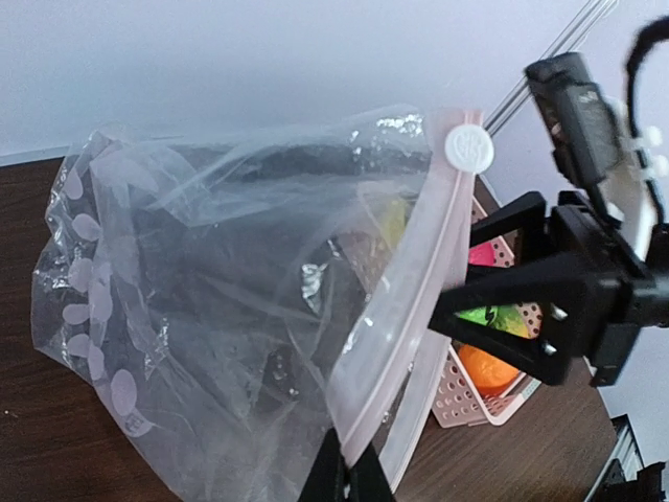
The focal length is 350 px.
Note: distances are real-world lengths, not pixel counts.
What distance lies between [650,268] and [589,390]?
1.834 feet

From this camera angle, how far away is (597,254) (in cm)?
12.5

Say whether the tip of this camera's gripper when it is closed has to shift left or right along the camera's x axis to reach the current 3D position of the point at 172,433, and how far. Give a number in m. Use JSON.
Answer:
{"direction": "left", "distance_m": 0.132}

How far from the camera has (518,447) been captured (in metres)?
0.389

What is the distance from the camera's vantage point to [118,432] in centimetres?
22.7

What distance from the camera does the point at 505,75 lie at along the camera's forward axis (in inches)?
23.12

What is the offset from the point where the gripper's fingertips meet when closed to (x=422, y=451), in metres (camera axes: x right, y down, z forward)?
(0.084, 0.151, 0.243)

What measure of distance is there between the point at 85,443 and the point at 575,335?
343mm

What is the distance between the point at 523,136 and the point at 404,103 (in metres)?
0.307

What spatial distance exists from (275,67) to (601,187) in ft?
1.346

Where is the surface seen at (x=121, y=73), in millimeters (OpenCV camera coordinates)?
(-256, -217, 311)

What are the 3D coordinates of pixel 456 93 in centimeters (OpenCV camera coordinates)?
(21.2, -31.6, 58.8)

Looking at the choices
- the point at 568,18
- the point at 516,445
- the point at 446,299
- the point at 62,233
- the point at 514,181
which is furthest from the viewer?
the point at 514,181

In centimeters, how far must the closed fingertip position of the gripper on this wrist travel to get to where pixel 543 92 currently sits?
15.1

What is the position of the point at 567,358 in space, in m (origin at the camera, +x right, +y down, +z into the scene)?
(0.102, 0.044, 0.134)

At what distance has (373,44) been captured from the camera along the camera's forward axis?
17.02 inches

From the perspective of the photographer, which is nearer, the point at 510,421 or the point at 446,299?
the point at 446,299

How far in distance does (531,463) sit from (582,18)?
0.800 m

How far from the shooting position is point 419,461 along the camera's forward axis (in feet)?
1.074

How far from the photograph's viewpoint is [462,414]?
12.92 inches

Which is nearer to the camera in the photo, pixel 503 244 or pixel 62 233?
pixel 62 233

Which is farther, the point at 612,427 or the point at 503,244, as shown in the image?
the point at 612,427

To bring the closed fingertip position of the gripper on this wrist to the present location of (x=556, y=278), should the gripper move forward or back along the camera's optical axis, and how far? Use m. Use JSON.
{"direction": "forward", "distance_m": 0.031}

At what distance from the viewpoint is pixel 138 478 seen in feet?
0.705

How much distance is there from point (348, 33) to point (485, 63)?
11.57 inches

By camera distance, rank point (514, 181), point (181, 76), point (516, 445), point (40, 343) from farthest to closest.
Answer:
point (514, 181) > point (516, 445) > point (181, 76) > point (40, 343)

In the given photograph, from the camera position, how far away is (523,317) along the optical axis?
0.442 m
